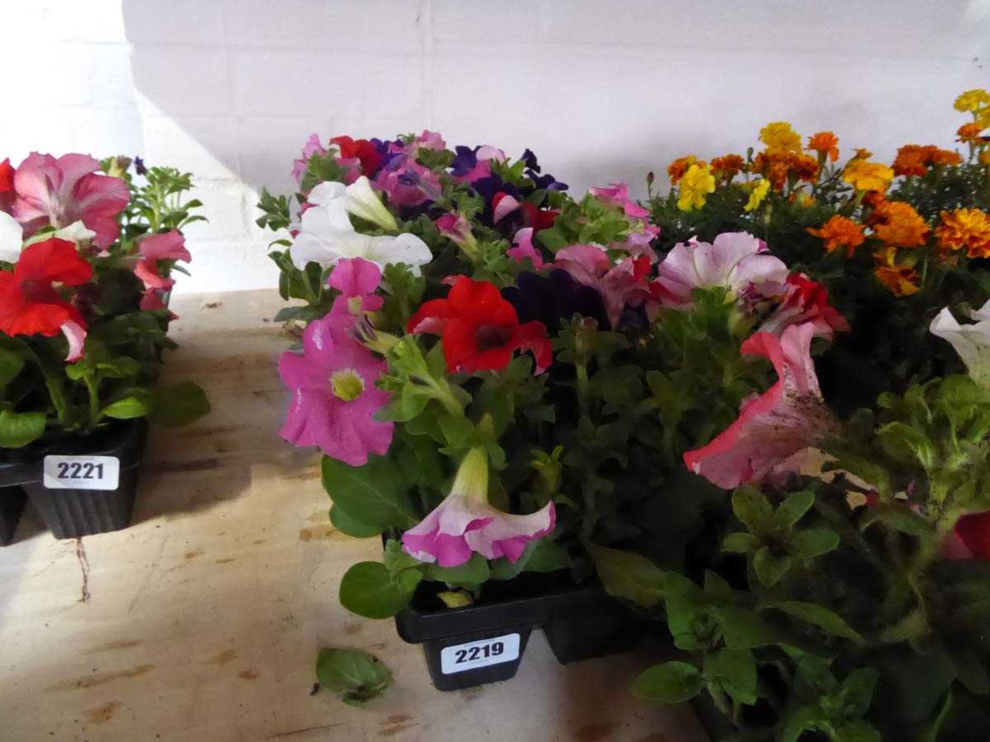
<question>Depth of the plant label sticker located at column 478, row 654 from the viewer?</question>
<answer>0.500 m</answer>
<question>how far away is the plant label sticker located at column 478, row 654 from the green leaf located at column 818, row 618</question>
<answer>0.204 m</answer>
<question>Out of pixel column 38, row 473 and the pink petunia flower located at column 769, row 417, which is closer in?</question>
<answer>the pink petunia flower located at column 769, row 417</answer>
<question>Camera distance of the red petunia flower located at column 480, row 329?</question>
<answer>0.422 m</answer>
